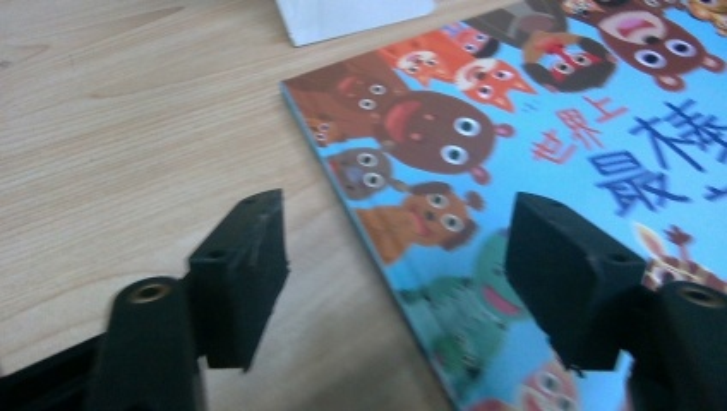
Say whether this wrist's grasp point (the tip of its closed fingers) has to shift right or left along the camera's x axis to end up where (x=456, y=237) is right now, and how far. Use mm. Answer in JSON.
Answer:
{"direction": "right", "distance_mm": 24}

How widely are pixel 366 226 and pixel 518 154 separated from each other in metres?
0.067

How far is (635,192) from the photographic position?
13.6 cm

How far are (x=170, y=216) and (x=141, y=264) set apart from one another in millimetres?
21

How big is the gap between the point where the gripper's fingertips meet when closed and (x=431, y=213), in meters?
0.030

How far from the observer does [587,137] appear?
0.148 metres

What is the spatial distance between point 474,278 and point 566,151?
6.5 cm

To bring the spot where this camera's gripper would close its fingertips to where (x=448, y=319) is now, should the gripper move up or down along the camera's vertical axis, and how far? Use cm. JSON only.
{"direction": "down", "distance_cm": 2.9}

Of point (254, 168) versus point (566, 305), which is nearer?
point (566, 305)

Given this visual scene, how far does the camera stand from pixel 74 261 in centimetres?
13.8

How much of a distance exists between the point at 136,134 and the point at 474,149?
0.148 meters

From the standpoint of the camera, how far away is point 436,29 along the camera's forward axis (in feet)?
0.610

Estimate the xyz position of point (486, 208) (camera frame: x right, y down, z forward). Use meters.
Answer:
(0.045, 0.001, 0.137)

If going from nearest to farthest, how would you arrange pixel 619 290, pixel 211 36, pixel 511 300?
pixel 619 290
pixel 511 300
pixel 211 36

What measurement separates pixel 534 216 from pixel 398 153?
7.2 centimetres

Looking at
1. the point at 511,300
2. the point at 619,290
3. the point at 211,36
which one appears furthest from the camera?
the point at 211,36

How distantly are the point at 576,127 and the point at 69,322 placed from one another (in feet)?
0.666

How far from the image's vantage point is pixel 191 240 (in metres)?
0.141

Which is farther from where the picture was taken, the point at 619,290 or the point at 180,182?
the point at 180,182

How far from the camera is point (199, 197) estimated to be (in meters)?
0.150

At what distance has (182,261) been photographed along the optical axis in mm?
137

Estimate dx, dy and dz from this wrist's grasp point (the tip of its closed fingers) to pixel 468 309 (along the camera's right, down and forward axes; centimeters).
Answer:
(2.5, 2.6, 0.8)

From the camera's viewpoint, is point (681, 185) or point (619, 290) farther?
point (681, 185)

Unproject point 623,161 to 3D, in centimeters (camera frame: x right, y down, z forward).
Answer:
(10.0, -1.7, 14.3)

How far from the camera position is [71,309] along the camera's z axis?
5.08 inches

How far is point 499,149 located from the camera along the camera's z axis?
5.85 inches

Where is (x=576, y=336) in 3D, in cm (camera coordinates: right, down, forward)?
(4.3, 2.6, 7.5)
